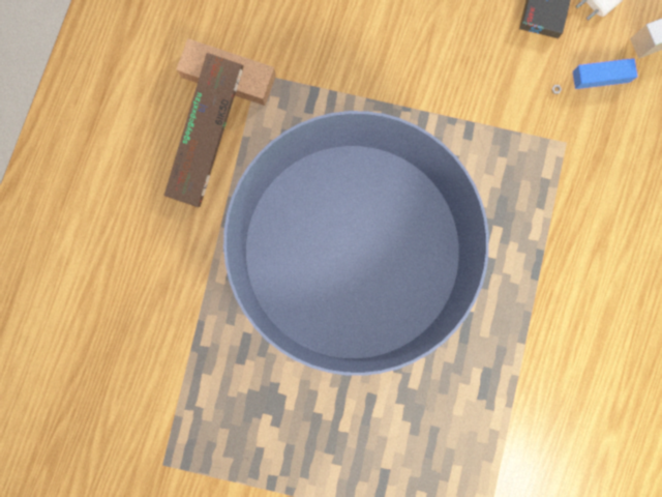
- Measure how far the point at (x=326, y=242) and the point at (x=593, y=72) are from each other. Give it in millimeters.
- 367 millimetres
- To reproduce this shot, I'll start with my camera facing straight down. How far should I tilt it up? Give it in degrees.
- 5°
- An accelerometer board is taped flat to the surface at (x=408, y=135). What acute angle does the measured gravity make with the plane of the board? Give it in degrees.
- 1°
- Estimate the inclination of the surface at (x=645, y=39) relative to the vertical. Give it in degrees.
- 0°
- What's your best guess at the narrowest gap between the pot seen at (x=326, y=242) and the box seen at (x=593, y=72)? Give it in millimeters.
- 202 millimetres
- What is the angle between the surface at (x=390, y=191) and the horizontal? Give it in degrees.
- 0°
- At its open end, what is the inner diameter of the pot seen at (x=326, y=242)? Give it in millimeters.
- 252 millimetres
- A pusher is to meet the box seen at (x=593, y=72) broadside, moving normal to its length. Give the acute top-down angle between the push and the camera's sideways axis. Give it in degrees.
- 84°
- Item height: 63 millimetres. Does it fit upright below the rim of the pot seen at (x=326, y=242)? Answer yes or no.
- yes
